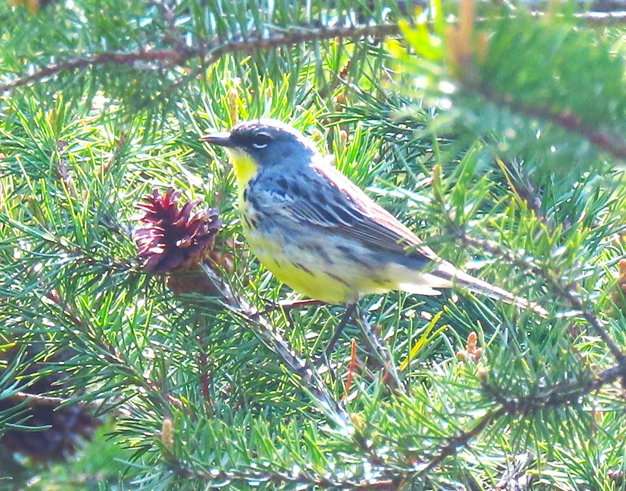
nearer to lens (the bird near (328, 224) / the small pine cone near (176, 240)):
small pine cone
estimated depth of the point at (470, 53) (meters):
0.230
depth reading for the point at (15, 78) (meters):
0.300
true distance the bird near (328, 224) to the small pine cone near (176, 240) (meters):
0.130
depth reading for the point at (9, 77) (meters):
0.302
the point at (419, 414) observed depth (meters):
0.305
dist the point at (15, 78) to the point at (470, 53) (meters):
0.125
